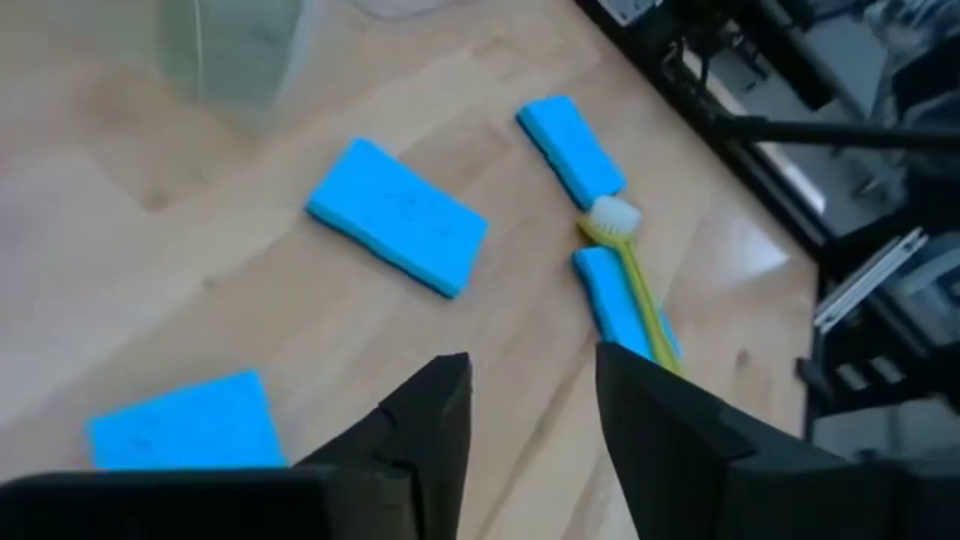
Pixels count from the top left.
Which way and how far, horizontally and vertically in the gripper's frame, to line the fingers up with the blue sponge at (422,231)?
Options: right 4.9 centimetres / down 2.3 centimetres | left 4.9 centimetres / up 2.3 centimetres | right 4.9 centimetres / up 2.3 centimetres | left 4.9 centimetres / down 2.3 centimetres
left 4.9 centimetres / down 2.3 centimetres
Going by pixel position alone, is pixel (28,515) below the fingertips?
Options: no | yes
yes
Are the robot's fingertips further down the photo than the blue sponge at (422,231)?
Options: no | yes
yes
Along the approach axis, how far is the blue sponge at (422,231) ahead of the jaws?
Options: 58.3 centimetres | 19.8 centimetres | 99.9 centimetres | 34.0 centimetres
19.8 centimetres
